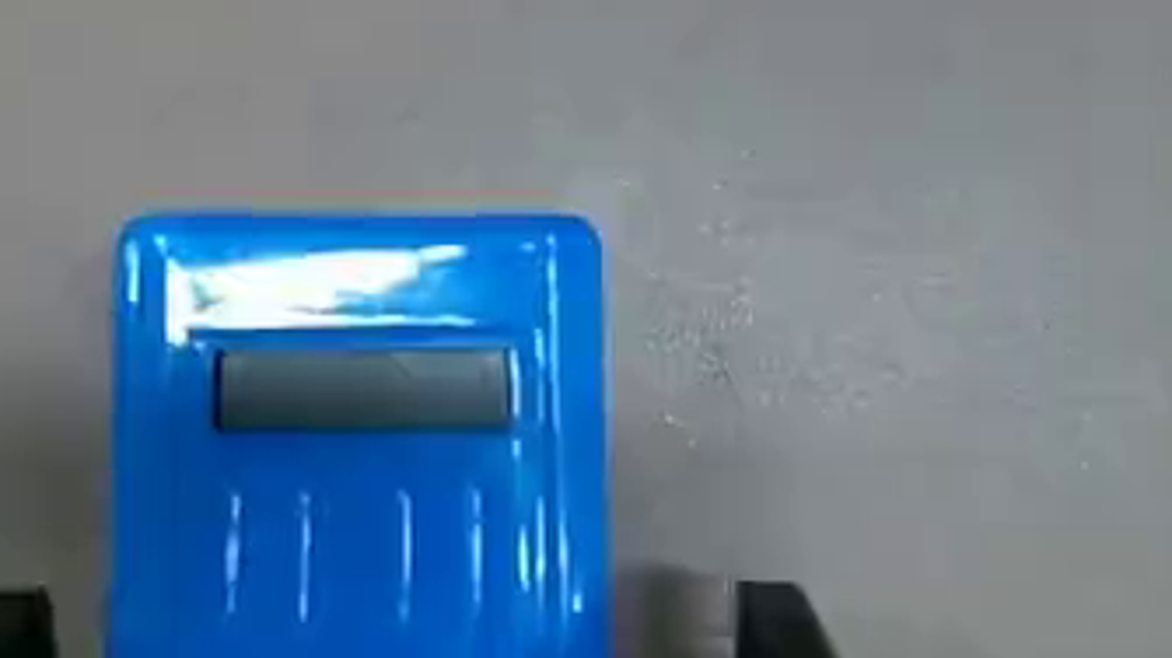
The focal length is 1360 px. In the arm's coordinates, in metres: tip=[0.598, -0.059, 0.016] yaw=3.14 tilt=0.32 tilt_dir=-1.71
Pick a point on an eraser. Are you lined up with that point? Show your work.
Eraser: pixel (358, 453)
Where the gripper would land: (406, 613)
Gap right in the image ≈ -0.004 m
Gap up in the image ≈ 0.019 m
Image right, in the arm's axes = (cos(yaw), sin(yaw)) = (cos(3.14), sin(3.14)) = (-1.000, 0.002)
Image up, in the arm's axes = (-sin(yaw), cos(yaw)) = (-0.002, -1.000)
Move = gap right × image right + gap up × image up = -0.004 × (-1.000, 0.002) + 0.019 × (-0.002, -1.000) = (0.004, -0.019) m
Goal = tip + move = (0.598, -0.059) + (0.004, -0.019) = (0.602, -0.078) m
Length of the move = √(0.004² + (-0.019)²) = 0.019 m
Lined up (within 0.02 m)? 0.019 < 0.02, so yes
